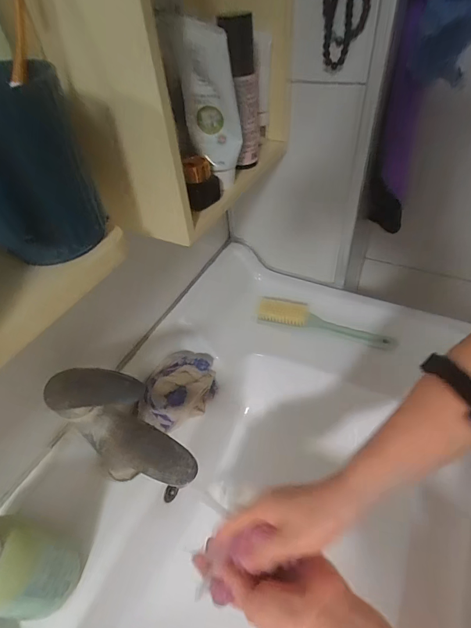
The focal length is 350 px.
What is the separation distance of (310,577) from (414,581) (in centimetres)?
16.9

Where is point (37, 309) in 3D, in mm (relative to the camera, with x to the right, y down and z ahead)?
(-136, -3, 237)

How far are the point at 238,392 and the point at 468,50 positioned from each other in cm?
53.5

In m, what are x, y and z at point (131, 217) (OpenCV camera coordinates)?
(-0.102, -0.094, 0.339)

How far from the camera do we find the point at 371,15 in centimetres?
31.6

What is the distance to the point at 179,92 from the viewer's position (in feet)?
1.06

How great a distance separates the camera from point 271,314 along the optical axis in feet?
1.93

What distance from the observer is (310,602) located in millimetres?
287

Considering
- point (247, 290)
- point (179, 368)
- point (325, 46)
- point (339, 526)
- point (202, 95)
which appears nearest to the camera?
point (339, 526)

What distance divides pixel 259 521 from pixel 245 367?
0.865ft

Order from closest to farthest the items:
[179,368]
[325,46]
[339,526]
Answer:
[339,526], [325,46], [179,368]

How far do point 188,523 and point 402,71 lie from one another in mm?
605

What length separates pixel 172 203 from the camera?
311mm

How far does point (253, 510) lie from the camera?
0.33m

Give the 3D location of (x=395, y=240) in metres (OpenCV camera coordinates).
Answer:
(0.302, -0.139, 0.653)

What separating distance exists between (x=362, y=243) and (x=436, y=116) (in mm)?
242

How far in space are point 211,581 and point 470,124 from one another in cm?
65.5

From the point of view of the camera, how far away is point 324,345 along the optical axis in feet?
1.87

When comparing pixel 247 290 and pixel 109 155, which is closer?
pixel 109 155

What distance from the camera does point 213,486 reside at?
536 millimetres

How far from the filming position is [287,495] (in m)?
0.33

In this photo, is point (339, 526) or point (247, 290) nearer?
point (339, 526)

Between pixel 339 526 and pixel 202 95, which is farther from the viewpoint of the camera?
pixel 202 95
